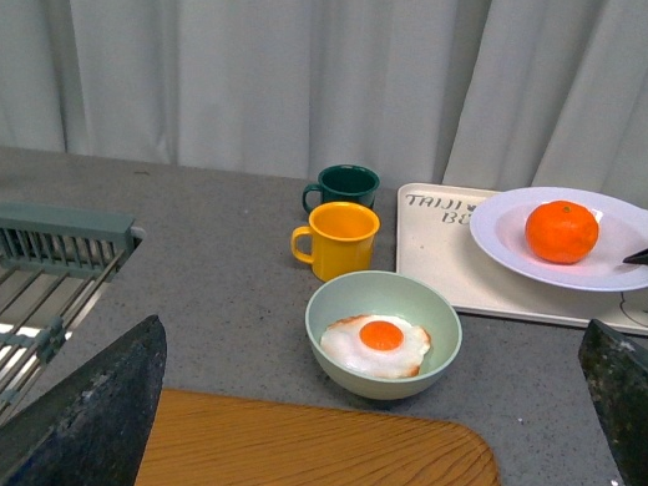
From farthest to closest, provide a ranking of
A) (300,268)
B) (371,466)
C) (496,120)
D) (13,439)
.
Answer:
1. (496,120)
2. (300,268)
3. (371,466)
4. (13,439)

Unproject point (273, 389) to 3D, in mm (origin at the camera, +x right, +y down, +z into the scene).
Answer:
(-43, 125, 424)

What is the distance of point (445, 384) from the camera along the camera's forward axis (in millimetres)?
442

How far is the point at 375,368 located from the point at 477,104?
40.8cm

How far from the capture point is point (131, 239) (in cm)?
63.3

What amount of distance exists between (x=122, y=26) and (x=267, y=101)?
8.47 inches

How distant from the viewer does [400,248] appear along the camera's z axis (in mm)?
612

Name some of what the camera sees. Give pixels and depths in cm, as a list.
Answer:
- plate (501, 236): 59.3 cm
- sink rack (0, 313): 56.9 cm

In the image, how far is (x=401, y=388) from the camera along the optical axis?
380 mm

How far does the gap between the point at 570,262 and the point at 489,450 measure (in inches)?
10.69

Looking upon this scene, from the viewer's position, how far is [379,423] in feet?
1.28

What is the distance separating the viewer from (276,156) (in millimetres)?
753

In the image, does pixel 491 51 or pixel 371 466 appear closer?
pixel 371 466

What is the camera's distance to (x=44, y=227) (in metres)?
0.63

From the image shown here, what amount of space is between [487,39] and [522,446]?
1.538 ft

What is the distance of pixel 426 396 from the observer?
42.8cm

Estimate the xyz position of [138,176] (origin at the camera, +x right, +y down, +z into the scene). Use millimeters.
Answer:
(-282, -102, 756)
